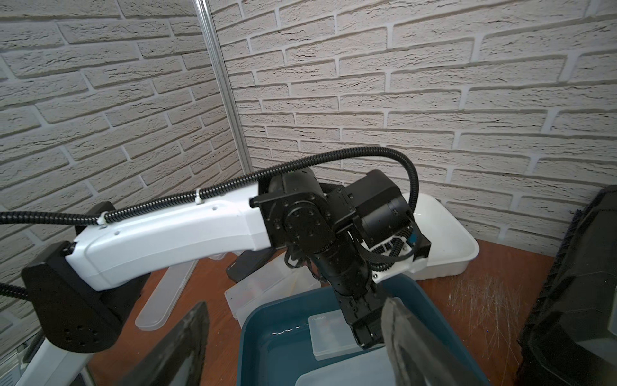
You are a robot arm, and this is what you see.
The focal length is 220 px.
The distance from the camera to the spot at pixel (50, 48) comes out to 508 mm.
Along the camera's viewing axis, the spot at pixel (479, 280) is 475 mm out.
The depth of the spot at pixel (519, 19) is 388 mm.
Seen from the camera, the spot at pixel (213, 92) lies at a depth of 860 mm.
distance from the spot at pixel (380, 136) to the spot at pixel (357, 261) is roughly 464 mm
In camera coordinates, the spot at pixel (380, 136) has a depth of 626 mm.
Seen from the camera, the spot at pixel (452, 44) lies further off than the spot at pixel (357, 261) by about 198 mm.
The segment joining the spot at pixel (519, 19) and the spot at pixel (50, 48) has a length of 991 mm.
